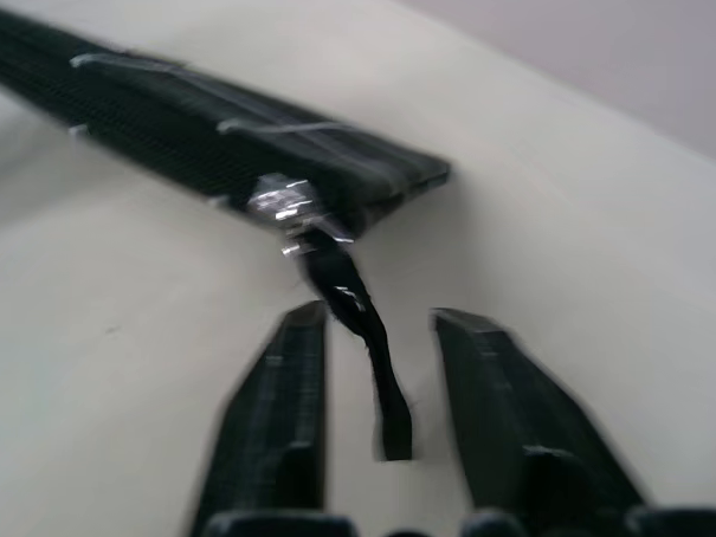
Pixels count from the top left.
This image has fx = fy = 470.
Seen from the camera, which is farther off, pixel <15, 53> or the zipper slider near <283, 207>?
Pixel <15, 53>.
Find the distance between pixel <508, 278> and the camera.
16.8 cm.
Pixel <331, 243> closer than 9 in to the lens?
Yep.
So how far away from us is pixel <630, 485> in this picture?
6.3 cm.
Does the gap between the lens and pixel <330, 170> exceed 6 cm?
Yep.
